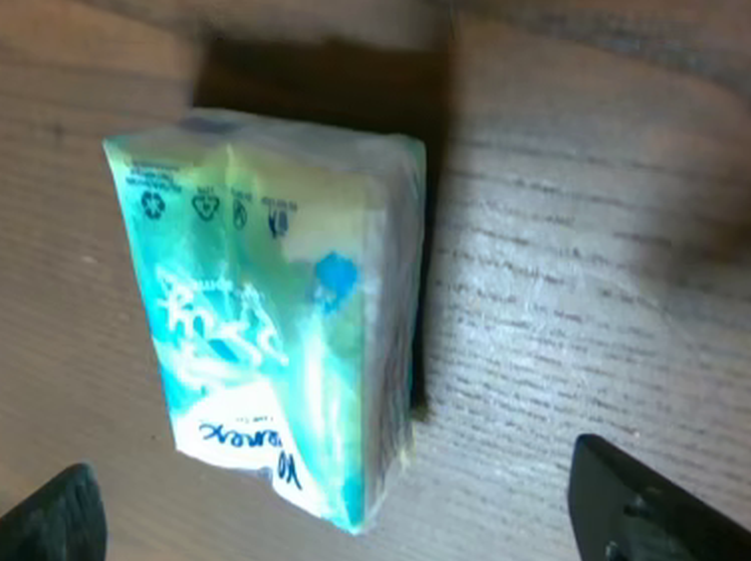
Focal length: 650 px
<question>The pale-green packet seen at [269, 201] sideways from the fingers: how far? Use metres.</question>
<answer>left 0.007 m</answer>
